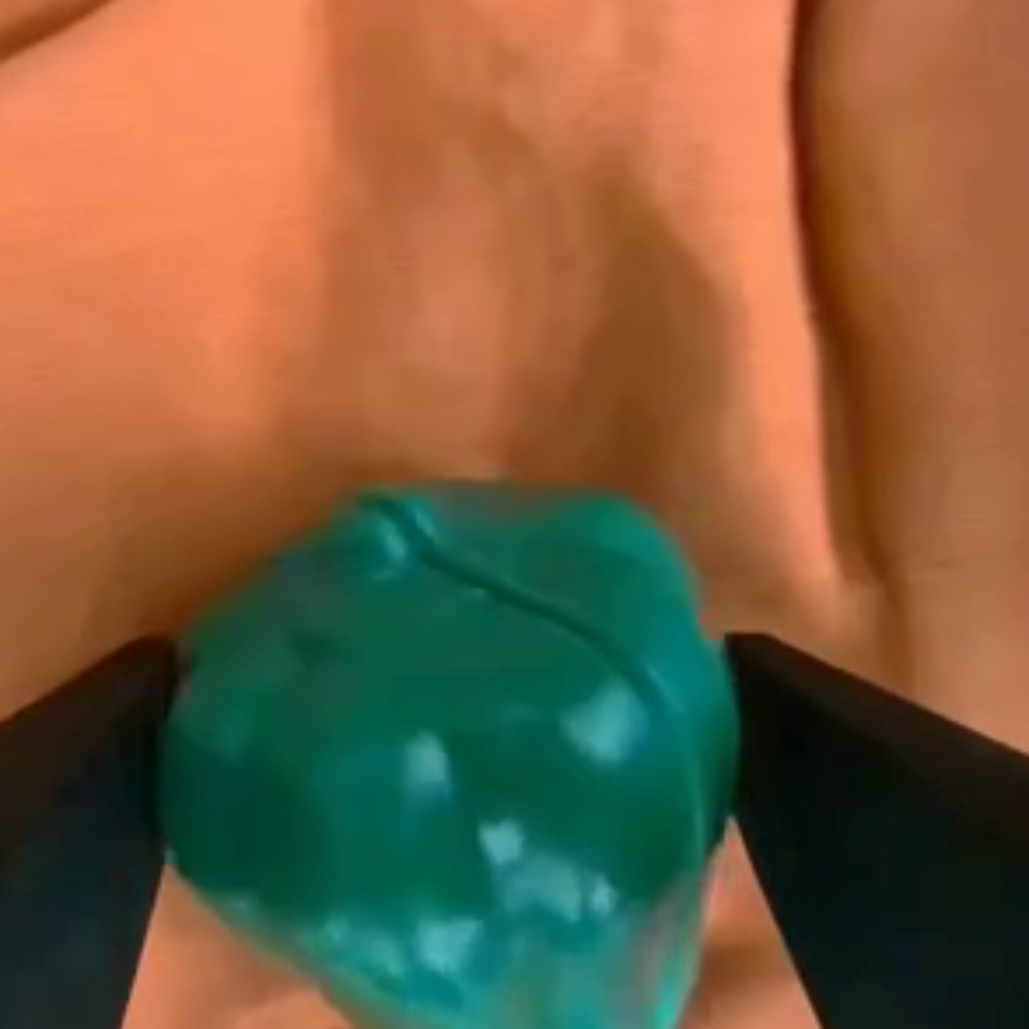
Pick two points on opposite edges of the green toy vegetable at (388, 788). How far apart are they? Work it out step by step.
True size: about 4.6 cm
Edges: (163, 773), (732, 813)
Size in pixels = sqrt((732 - 163)^2 + (813 - 773)^2) = 570 px
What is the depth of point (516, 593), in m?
0.090
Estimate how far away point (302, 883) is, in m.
0.085
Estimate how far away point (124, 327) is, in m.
0.093
